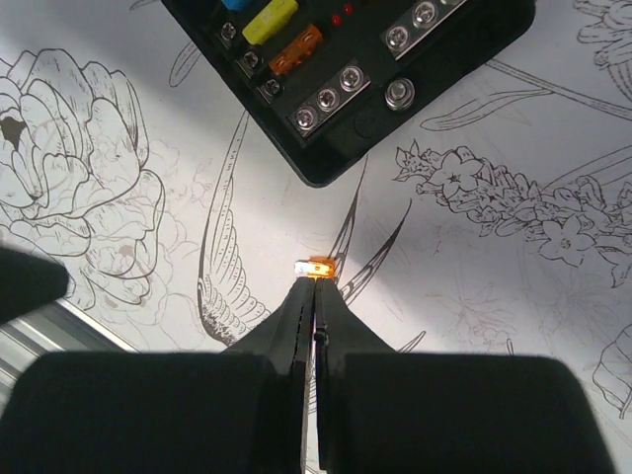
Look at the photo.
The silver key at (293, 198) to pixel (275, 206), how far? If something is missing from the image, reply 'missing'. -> missing
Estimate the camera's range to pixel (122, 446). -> 3.0 centimetres
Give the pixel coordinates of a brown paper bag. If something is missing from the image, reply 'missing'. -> missing
